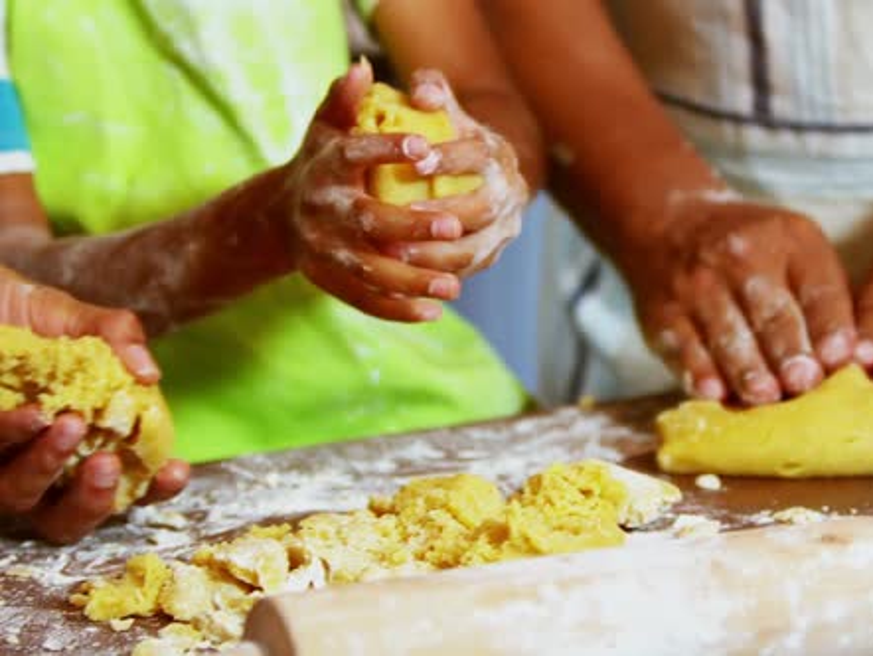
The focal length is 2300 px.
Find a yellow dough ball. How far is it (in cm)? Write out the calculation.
Position in the image: (411, 121)
Edge pixels: (372, 85), (435, 196)
Span in the image = sqrt((435 - 372)**2 + (196 - 85)**2) = 128 px
Actual span ~ 6.0 cm
Depth = focal length * actual span / span in the image = 2300 * 6.0 / 128 = 107.8 cm
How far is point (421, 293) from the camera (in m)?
1.069
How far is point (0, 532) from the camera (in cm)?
108.1
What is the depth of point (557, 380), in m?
1.609
